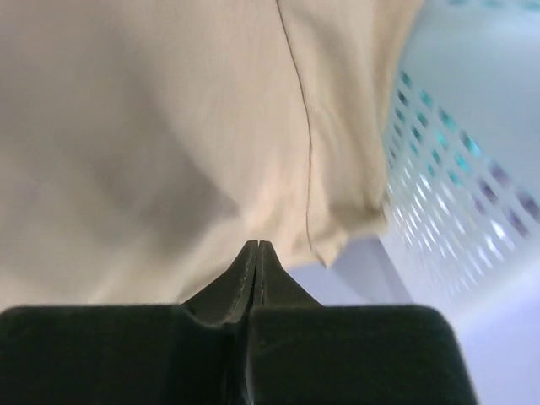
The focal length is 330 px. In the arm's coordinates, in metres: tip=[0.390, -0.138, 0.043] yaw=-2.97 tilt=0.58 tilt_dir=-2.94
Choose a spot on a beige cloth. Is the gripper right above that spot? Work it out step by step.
Beige cloth: at (175, 131)
Going straight down, the gripper lands at: (229, 209)
Gap right in the image ≈ -0.015 m
Gap up in the image ≈ 0.052 m
Image right, in the arm's axes = (cos(yaw), sin(yaw)) = (cos(-2.97), sin(-2.97)) = (-0.985, -0.171)
Image up, in the arm's axes = (-sin(yaw), cos(yaw)) = (0.171, -0.985)
Move = gap right · image right + gap up · image up = -0.015 · (-0.985, -0.171) + 0.052 · (0.171, -0.985) = (0.024, -0.049) m
New position = tip + move = (0.390, -0.138) + (0.024, -0.049) = (0.414, -0.187) m
Length of the move = √(0.024² + (-0.049)²) = 0.055 m
Lined up (within 0.02 m)? 0.055 ≥ 0.02, so no
